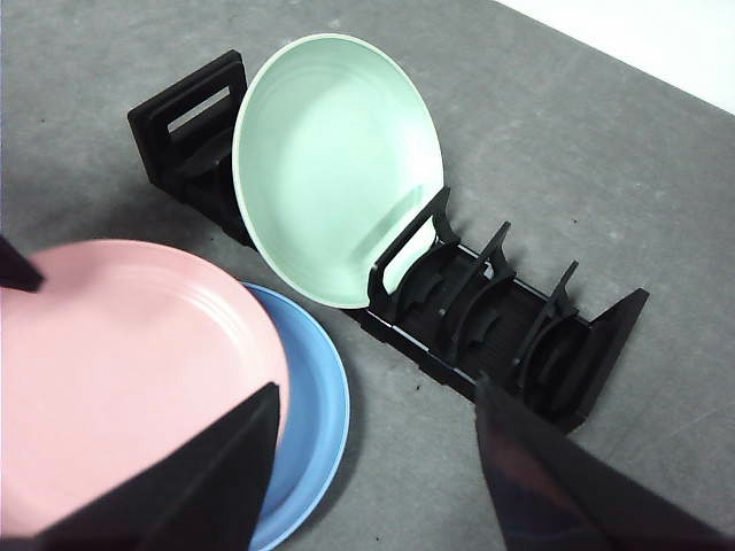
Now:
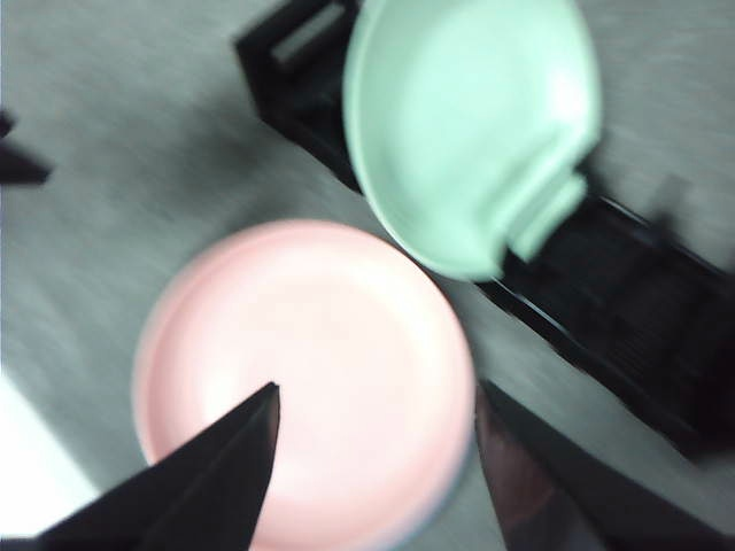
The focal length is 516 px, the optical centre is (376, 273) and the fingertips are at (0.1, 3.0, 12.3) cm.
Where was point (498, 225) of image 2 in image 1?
[370, 265]
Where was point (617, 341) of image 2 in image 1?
[466, 354]
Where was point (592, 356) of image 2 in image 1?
[447, 367]
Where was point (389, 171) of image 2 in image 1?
[275, 222]
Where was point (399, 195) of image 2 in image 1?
[284, 242]
